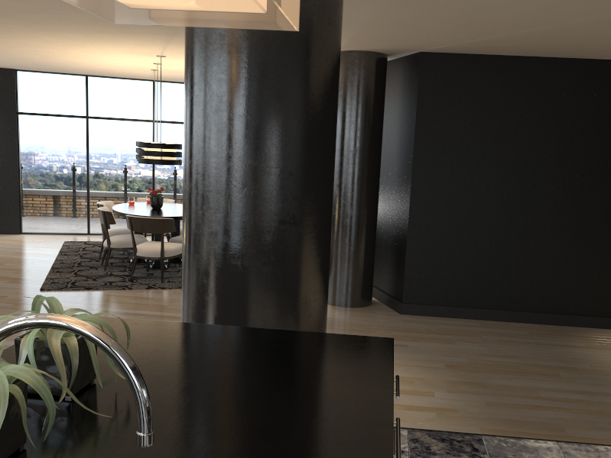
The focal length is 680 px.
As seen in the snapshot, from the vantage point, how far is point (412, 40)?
6248 millimetres

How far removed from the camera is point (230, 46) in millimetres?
3266

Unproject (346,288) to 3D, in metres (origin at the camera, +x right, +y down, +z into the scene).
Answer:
(0.46, 0.65, 7.39)

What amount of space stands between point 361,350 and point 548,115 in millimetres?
5354

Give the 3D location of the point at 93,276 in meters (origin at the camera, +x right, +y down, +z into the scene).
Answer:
(-2.60, 0.59, 8.41)

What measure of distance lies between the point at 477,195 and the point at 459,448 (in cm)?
398

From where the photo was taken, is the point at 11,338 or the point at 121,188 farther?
the point at 121,188

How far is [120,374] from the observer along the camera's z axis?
1736mm

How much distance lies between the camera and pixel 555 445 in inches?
137

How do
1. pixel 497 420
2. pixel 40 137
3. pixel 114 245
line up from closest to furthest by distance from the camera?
pixel 497 420, pixel 114 245, pixel 40 137

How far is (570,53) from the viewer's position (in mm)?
6482

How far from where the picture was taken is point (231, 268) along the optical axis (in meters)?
3.39

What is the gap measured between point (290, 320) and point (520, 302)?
4.21 meters

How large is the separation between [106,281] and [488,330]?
14.7ft

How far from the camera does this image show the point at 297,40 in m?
3.38

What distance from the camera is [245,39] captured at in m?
3.27

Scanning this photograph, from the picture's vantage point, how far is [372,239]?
7.42 metres

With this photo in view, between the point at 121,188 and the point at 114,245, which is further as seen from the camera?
the point at 121,188

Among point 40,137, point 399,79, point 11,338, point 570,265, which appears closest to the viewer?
point 11,338

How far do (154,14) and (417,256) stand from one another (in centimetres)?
544

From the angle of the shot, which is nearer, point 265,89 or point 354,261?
point 265,89

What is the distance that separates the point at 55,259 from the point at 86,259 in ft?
1.30

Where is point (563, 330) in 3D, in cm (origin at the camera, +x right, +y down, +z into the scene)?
(266, 105, 678)
